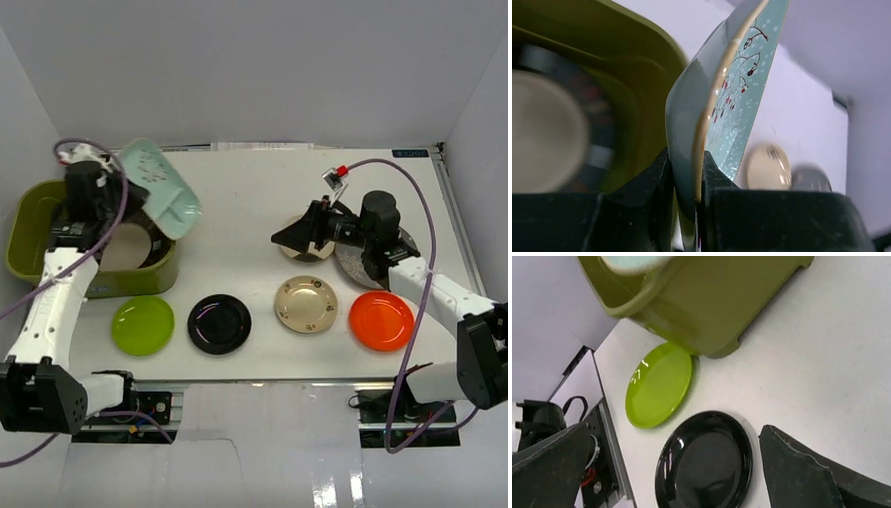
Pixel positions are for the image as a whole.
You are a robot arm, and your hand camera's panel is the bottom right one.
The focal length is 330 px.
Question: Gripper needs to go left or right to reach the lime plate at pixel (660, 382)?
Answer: For the lime plate at pixel (660, 382), it's left.

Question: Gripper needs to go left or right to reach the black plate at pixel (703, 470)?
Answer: For the black plate at pixel (703, 470), it's right.

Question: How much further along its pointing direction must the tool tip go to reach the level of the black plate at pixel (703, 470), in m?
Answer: Close to 0.106 m.

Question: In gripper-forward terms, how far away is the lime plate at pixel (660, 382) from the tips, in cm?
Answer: About 28.0 cm.

